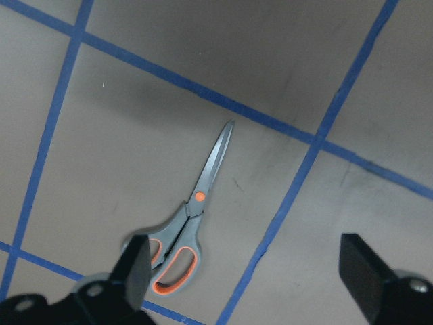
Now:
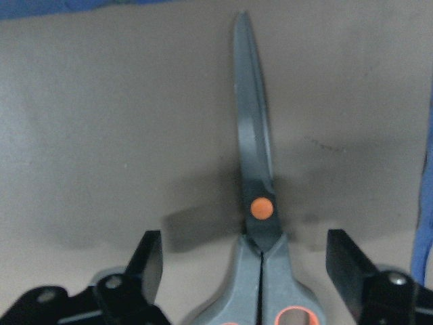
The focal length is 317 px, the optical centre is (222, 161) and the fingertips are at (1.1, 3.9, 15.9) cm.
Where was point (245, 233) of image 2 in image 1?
[187, 204]
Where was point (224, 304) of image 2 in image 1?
[160, 230]
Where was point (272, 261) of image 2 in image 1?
[192, 221]
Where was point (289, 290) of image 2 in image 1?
[191, 239]
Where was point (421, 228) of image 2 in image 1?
[261, 244]
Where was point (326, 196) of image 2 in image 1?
[229, 207]
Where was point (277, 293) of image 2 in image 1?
[186, 237]
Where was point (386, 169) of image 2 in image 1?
[258, 210]
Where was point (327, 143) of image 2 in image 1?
[240, 185]
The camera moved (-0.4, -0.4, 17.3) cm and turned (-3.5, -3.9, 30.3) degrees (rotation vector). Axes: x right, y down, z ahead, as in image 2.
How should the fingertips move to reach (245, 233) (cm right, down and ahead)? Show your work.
In image 1: (187, 204)
Lens distortion: small
Corrected for the turn = (187, 204) rotated by (3.5, 3.9, -30.3) degrees = (229, 191)
Disparity in y = 191 − 233 = -42 px
Pixels from centre = 191 − 161 = 30 px
Depth = (focal length × move down − pixels from centre × move ahead) / disparity = (317 × (-0.4) − 30 × 17.3) / (-42) = (-126.8 − 519) / (-42) = -645.8 / (-42) = 15.4 cm
Right of the camera = (x − centre x) × depth / focal length = (245 − 222) × 15.4 / 317 = 1.1 cm
Down from the camera = (y − centre y) × depth / focal length = (233 − 161) × 15.4 / 317 = 3.5 cm
From the fingertips = (right, down, depth) − fingertips = (1.1, 3.5, 15.4) − (1.1, 3.9, 15.9) = (0.0, -0.4, -0.5) cm
Between the fingers? yes
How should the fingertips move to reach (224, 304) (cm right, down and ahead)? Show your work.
In image 1: (160, 230)
Lens distortion: small
Corrected for the turn = (160, 230) rotated by (3.5, 3.9, -30.3) degrees = (219, 226)
Disparity in y = 226 − 304 = -78 px
Pixels from centre = 226 − 161 = 65 px
Depth = (focal length × move down − pixels from centre × move ahead) / disparity = (317 × (-0.4) − 65 × 17.3) / (-78) = (-126.8 − 1124.5) / (-78) = -1251.3 / (-78) = 16.0 cm
Right of the camera = (x − centre x) × depth / focal length = (224 − 222) × 16.0 / 317 = 0.1 cm
Down from the camera = (y − centre y) × depth / focal length = (304 − 161) × 16.0 / 317 = 7.2 cm
From the fingertips = (right, down, depth) − fingertips = (0.1, 7.2, 16.0) − (1.1, 3.9, 15.9) = (-1.0, 3.3, 0.1) cm
Between the fingers? no
